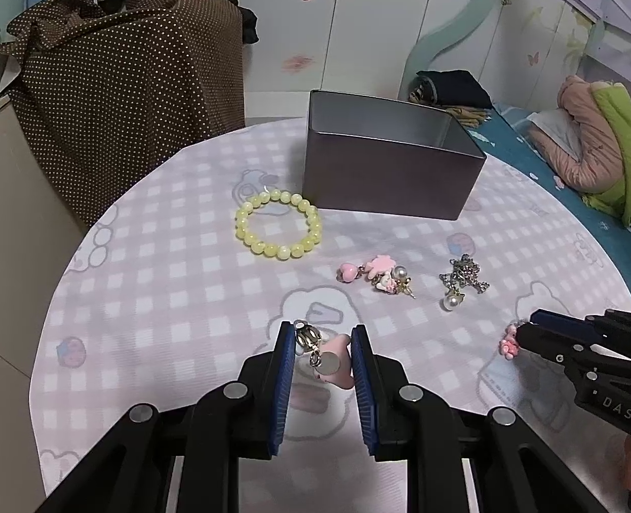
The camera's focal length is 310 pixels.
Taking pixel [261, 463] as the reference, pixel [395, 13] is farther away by 869 mm.
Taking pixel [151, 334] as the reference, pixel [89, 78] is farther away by 271 mm.
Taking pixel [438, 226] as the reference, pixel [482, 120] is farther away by 956 mm.
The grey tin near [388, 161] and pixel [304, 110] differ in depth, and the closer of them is the grey tin near [388, 161].
